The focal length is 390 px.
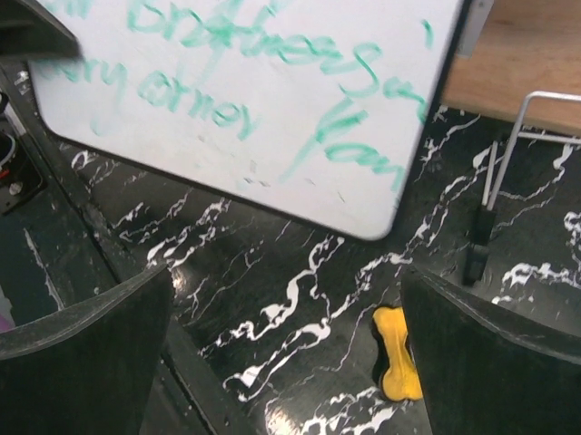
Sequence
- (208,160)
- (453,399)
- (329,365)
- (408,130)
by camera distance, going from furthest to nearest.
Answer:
(329,365), (208,160), (408,130), (453,399)

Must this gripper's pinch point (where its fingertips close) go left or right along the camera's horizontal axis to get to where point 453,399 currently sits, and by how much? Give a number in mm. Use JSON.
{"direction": "right", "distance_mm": 50}

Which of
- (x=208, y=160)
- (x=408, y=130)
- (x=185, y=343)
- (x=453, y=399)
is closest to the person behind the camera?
(x=453, y=399)

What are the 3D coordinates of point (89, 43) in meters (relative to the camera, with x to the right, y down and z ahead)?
(-0.135, -0.118, 0.264)

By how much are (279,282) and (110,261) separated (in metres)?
0.206

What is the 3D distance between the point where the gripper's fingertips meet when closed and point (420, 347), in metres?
0.059

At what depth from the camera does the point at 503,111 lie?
0.408 metres

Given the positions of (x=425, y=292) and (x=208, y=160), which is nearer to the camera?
(x=425, y=292)

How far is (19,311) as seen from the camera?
44.7cm

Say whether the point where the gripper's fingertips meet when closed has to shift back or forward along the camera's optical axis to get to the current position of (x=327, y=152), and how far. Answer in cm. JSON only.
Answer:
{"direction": "forward", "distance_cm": 8.0}

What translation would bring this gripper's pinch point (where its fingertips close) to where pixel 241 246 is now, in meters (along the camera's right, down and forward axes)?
(-0.045, 0.011, 0.272)

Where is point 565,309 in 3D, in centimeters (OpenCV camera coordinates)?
(23.0, 7.7, 32.6)

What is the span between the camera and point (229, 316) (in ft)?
1.277

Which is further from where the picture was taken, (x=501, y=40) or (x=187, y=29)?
(x=501, y=40)

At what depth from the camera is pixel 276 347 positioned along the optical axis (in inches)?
14.40

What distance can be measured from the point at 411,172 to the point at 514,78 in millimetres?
292

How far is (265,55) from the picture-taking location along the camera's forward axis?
0.219 m

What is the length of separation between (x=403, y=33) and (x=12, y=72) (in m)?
0.732

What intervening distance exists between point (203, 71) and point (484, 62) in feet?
1.131

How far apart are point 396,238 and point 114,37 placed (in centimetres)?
28.9

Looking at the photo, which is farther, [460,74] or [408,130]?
[460,74]

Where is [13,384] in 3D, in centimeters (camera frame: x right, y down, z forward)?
(-4.5, 2.7, 6.3)

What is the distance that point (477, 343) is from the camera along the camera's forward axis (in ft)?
0.288

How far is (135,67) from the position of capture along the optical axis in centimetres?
25.7

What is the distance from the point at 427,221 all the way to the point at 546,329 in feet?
1.016

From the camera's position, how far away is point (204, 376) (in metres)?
0.369

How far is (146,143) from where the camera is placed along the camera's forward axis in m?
0.282
